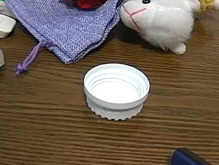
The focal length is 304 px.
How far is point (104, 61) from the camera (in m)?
0.241
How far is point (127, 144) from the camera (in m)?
0.172
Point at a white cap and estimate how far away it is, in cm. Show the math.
Location: (116, 91)
Edge pixels: (83, 91), (149, 91)
Apparent span = 149 − 83 = 66 px
Real span ≈ 4.2 cm
Distance = focal length × real span ÷ apparent span = 304 × 4.2 ÷ 66 = 19.3 cm
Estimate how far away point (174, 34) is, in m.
0.233
